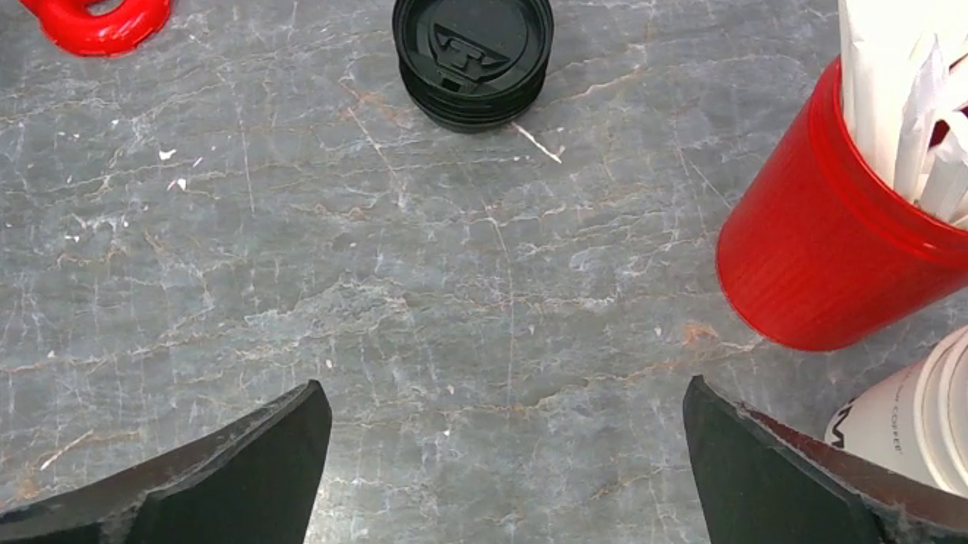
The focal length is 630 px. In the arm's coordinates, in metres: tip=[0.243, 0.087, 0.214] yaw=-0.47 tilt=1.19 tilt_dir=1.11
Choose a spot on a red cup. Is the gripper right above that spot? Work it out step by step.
Red cup: at (840, 258)
Going straight down, the gripper lands at: (525, 468)
Offset right in the picture ≈ 0.134 m
Offset up in the picture ≈ 0.075 m
Picture right, in the arm's axes = (cos(yaw), sin(yaw)) = (cos(-0.47), sin(-0.47)) = (0.892, -0.453)
Picture up, in the arm's axes = (-sin(yaw), cos(yaw)) = (0.453, 0.892)
Move = offset right * picture right + offset up * picture up = 0.134 * (0.892, -0.453) + 0.075 * (0.453, 0.892) = (0.154, 0.006) m
Target = tip + move = (0.243, 0.087) + (0.154, 0.006) = (0.397, 0.093) m
Length of the move = sqrt(0.154^2 + 0.006^2) = 0.154 m
Lined up (within 0.02 m)? 0.154 >= 0.02, so no
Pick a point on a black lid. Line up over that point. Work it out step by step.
Black lid: at (474, 16)
Going straight down, the gripper lands at: (525, 468)
Offset right in the picture ≈ -0.028 m
Offset up in the picture ≈ 0.264 m
Picture right, in the arm's axes = (cos(yaw), sin(yaw)) = (cos(-0.47), sin(-0.47)) = (0.892, -0.453)
Picture up, in the arm's axes = (-sin(yaw), cos(yaw)) = (0.453, 0.892)
Move = offset right * picture right + offset up * picture up = -0.028 * (0.892, -0.453) + 0.264 * (0.453, 0.892) = (0.095, 0.248) m
Target = tip + move = (0.243, 0.087) + (0.095, 0.248) = (0.338, 0.335) m
Length of the move = sqrt(0.095^2 + 0.248^2) = 0.266 m
Already lined up (within 0.02 m)? 0.266 >= 0.02, so no
